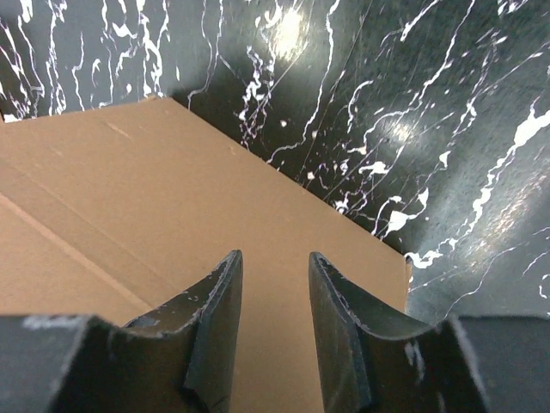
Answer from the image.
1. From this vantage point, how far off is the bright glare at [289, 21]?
~23.5 cm.
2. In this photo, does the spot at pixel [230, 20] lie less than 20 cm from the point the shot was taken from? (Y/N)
N.
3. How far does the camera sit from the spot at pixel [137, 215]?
~17.1 cm.
